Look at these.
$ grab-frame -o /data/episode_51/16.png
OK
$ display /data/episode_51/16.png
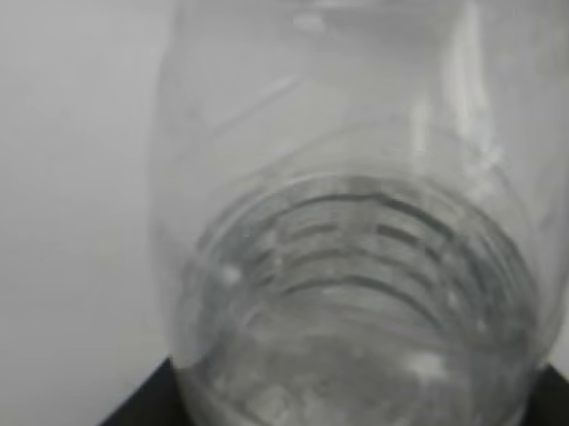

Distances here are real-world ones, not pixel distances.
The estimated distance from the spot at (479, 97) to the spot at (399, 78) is 3.4cm.
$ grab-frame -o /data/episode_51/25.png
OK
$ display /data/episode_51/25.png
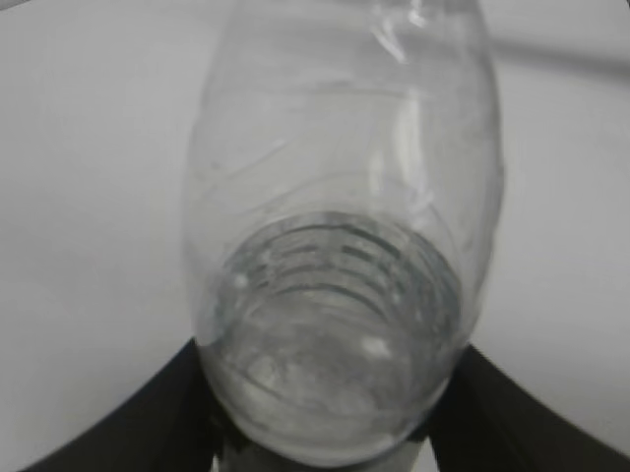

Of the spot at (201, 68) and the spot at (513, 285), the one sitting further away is the spot at (201, 68).
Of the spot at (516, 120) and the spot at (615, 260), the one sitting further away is the spot at (516, 120).
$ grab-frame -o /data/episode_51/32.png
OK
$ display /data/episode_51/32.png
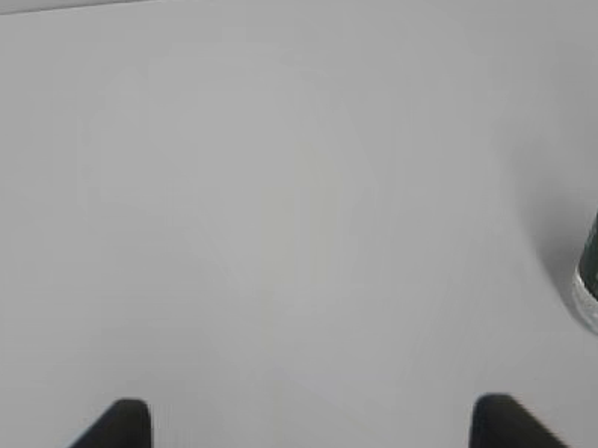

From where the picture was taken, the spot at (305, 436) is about 37.5cm away.
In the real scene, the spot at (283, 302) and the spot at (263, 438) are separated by 8.8cm, point to point.
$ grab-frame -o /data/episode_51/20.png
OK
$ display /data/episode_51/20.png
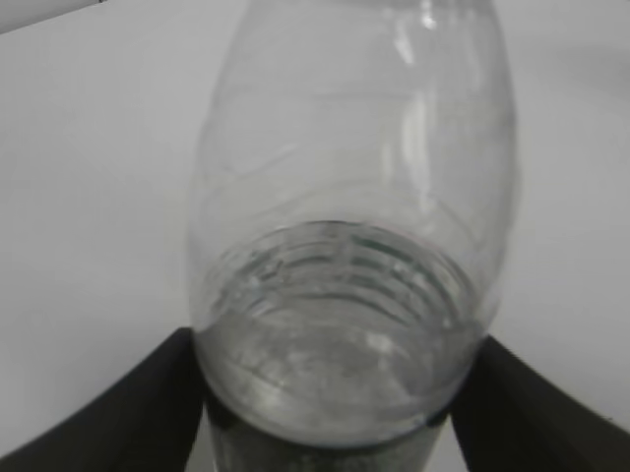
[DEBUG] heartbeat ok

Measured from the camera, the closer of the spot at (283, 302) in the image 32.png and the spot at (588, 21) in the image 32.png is the spot at (283, 302) in the image 32.png.
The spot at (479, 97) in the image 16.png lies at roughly 27.4cm from the camera.
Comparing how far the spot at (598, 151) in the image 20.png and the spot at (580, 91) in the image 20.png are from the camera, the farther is the spot at (580, 91) in the image 20.png.
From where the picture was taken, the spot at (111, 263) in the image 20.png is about 21.1cm away.
